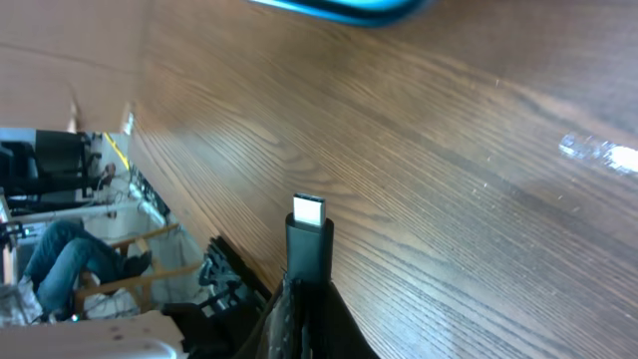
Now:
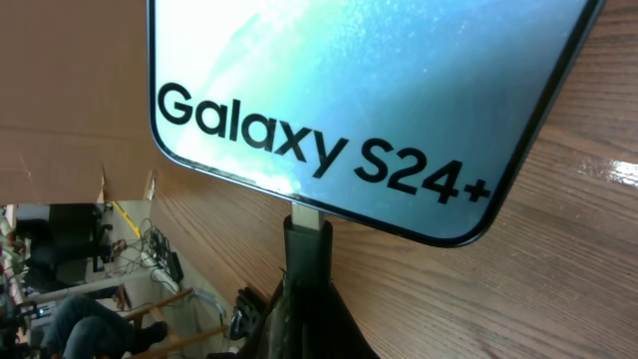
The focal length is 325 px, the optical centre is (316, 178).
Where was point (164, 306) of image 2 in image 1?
[150, 238]
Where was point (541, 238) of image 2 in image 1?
[531, 227]
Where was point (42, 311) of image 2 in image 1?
[28, 231]
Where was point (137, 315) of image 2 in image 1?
[122, 244]
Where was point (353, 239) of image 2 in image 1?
[331, 202]
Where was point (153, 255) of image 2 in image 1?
[141, 188]
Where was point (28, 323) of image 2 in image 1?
[14, 242]
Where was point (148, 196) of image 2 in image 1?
[124, 130]
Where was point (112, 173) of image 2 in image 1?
[84, 100]
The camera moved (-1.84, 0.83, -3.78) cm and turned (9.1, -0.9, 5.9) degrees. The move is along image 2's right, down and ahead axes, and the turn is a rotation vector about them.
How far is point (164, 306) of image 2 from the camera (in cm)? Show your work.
In image 1: (150, 238)
Lens distortion: small
Without the rotation = (150, 238) rotated by (-9.1, 0.9, -5.9) degrees = (159, 310)
Shift in x = 159 - 164 = -5 px, too small to triangulate
Estimated depth ≈ 218.3 cm
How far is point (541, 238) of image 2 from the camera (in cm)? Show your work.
In image 1: (531, 227)
Lens distortion: small
Without the rotation = (531, 227) rotated by (-9.1, 0.9, -5.9) degrees = (552, 258)
Shift in y = 258 - 238 = 20 px
Pixels from centre = 258 - 178 = 80 px
Depth = (focal length * move down - pixels from centre * move ahead) / shift = (325 * 0.83 - 80 * (-3.78)) / 20 = (269.75 - (-302.4)) / 20 = 572.15 / 20 = 28.6 cm
